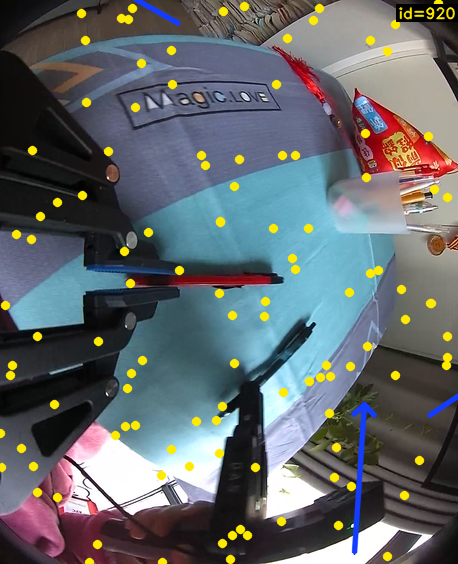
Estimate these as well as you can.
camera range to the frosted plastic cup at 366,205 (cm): 19
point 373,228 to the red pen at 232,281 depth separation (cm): 5
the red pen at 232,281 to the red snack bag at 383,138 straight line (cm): 30
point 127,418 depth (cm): 13
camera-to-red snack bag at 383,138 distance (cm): 19
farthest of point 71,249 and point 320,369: point 320,369
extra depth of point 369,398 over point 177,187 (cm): 32
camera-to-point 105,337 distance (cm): 6
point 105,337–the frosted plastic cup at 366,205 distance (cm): 25
